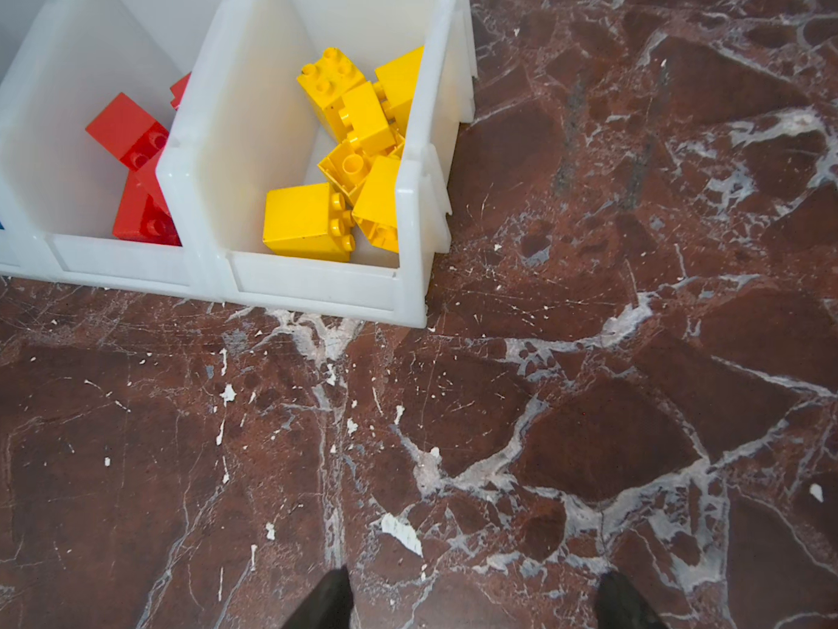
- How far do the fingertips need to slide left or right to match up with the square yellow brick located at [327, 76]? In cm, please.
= left by 8.1
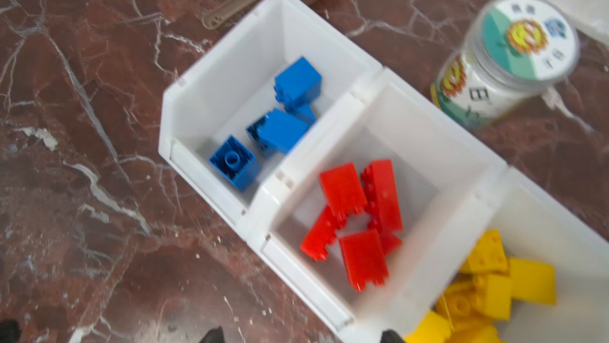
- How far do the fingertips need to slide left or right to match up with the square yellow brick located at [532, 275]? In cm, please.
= right by 20.5
